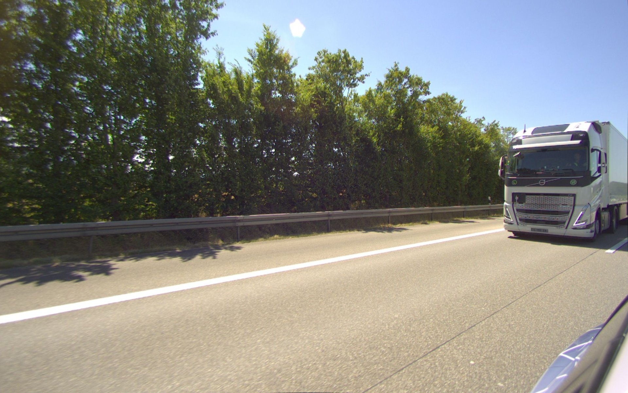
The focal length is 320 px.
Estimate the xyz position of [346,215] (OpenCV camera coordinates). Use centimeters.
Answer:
(152, 90, 1341)

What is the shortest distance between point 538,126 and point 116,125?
15371 mm

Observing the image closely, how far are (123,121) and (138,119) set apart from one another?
70cm

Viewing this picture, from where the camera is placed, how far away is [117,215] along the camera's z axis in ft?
35.2

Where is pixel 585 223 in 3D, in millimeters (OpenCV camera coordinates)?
(8369, 895, 9846)

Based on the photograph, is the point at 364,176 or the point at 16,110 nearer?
the point at 16,110

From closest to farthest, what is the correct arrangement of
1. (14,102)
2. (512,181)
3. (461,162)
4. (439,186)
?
(14,102) → (512,181) → (439,186) → (461,162)

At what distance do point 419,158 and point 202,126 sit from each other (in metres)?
14.5

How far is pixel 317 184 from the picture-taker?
15.5 metres

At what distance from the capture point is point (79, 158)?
1104 centimetres

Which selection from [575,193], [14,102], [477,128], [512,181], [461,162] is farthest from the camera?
[477,128]

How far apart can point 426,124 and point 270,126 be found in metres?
12.9

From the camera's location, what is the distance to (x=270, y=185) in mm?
17113

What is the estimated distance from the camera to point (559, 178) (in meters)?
10.3

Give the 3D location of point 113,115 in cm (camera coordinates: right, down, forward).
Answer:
(-638, -240, 1055)

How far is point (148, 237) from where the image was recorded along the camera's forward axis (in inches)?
428

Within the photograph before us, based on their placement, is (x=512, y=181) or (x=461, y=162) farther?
(x=461, y=162)

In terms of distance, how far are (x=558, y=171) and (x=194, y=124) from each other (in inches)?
494

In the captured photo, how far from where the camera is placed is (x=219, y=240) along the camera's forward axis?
999 centimetres

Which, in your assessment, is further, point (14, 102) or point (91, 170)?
point (91, 170)

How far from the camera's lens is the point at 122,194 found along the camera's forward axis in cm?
1292

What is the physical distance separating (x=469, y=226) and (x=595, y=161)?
211 inches

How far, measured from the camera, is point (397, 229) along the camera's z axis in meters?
13.0
